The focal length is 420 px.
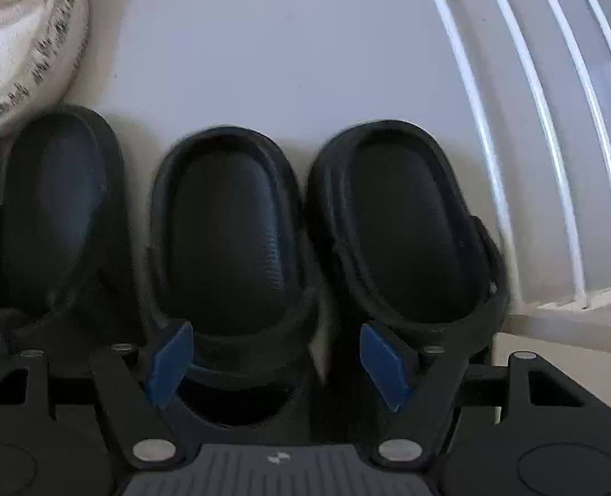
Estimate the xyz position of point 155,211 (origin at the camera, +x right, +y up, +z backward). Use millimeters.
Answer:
(-90, 22, -238)

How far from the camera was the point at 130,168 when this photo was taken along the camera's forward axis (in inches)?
11.04

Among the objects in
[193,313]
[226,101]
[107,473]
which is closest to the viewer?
[107,473]

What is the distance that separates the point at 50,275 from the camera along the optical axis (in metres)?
0.24

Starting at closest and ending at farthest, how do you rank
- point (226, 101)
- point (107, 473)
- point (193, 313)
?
point (107, 473), point (193, 313), point (226, 101)

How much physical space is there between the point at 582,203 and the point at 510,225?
0.282 ft

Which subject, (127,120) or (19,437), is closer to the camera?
(19,437)

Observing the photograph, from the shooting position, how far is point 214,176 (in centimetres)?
24.7

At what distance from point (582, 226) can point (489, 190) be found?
101 mm

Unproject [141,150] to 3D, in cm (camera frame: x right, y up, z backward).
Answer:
(-11.9, 7.1, -28.0)

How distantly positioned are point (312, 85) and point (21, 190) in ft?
0.75

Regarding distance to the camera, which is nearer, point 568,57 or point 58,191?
point 58,191

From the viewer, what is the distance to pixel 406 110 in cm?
29.2

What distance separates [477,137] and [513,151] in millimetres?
34

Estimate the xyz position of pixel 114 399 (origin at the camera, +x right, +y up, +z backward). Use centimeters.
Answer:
(-3.4, -2.8, -6.6)

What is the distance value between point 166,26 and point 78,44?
77 millimetres

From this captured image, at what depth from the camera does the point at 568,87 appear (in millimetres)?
302

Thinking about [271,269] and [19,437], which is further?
[271,269]

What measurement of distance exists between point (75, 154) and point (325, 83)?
187 mm

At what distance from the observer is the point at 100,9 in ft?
0.92

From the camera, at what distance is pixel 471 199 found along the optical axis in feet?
0.95

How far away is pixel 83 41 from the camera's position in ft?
0.91

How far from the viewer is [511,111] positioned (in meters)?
0.30
